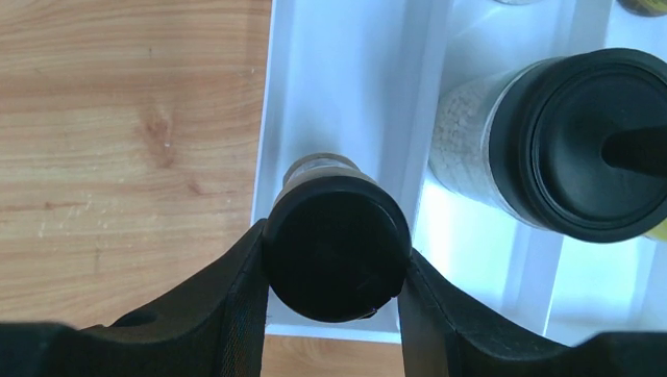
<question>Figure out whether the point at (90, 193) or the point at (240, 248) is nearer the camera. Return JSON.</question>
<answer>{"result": "point at (240, 248)"}</answer>
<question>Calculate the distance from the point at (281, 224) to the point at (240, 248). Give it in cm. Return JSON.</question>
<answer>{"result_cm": 1.2}</answer>
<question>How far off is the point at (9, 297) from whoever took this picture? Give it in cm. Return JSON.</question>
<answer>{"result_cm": 24.4}</answer>
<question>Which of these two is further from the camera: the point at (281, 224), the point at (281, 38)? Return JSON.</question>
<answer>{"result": "point at (281, 38)"}</answer>
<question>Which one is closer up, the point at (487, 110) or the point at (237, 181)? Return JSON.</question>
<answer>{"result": "point at (487, 110)"}</answer>
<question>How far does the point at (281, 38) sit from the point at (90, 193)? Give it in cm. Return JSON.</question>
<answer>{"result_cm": 12.9}</answer>
